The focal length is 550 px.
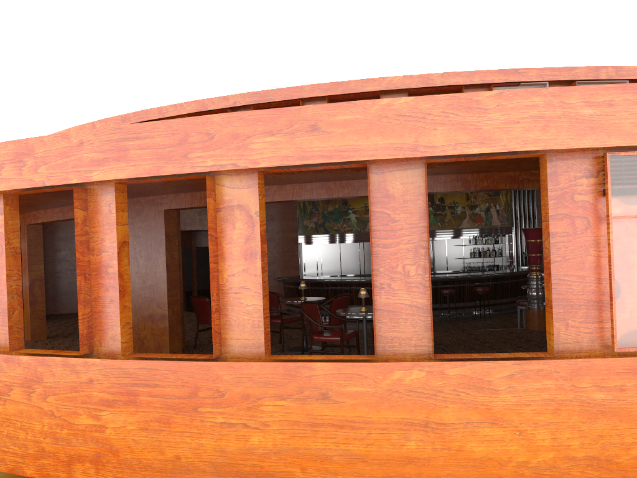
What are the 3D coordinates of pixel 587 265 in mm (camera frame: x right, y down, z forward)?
(1972, 138, 4043)

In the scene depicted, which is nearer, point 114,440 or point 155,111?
point 114,440

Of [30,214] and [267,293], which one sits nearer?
[267,293]

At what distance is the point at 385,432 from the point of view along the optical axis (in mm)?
3976

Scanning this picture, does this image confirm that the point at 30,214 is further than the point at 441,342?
Yes

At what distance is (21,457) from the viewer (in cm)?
487

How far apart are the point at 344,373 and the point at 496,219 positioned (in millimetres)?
13149

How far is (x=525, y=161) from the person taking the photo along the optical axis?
5.69 meters

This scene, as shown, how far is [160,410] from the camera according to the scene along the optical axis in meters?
4.38

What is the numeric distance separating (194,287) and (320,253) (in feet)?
12.7

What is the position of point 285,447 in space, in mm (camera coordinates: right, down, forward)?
(-244, 1503, 4123)

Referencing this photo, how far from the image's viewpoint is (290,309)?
1554cm

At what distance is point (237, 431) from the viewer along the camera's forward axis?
4200 millimetres

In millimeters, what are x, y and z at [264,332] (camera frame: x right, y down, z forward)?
(-412, 654, 4227)

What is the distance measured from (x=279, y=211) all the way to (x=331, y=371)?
12.0m

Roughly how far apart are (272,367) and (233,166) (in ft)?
5.07

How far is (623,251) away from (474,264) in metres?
12.6

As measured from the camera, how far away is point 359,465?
4013 mm

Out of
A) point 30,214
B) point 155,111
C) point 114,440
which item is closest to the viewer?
point 114,440

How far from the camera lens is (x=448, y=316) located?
12541 mm

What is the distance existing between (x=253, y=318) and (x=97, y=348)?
151 cm

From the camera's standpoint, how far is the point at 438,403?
3.93 metres

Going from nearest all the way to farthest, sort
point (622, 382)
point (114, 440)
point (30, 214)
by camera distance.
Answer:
1. point (622, 382)
2. point (114, 440)
3. point (30, 214)
